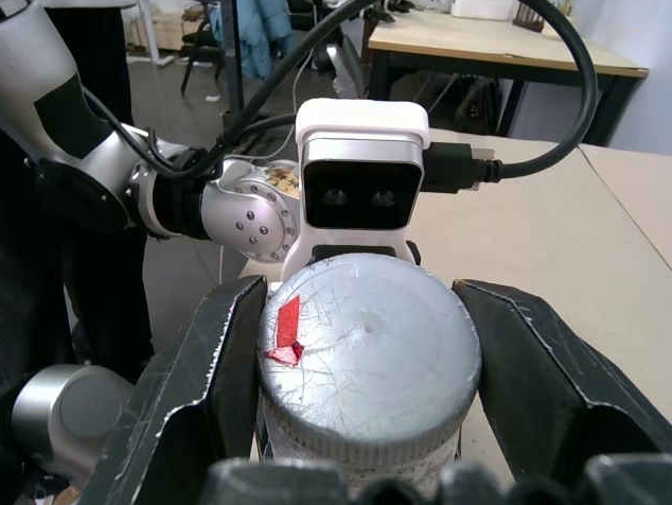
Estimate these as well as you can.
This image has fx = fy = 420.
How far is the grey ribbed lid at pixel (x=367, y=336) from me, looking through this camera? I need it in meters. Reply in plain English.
0.085 m from the camera.

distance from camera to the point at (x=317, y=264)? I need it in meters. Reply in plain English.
Roughly 0.099 m.

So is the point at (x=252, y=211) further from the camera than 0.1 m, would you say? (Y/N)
Y.

